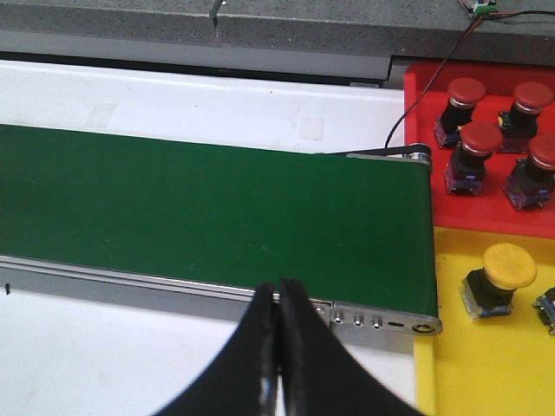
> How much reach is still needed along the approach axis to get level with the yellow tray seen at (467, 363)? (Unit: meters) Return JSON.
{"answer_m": 0.187}
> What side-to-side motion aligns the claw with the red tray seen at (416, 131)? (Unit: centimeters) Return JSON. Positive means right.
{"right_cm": 15.2}
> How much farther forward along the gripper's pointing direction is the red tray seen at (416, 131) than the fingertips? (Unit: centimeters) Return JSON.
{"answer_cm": 37.6}
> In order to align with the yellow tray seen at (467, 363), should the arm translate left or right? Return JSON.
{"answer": "right"}
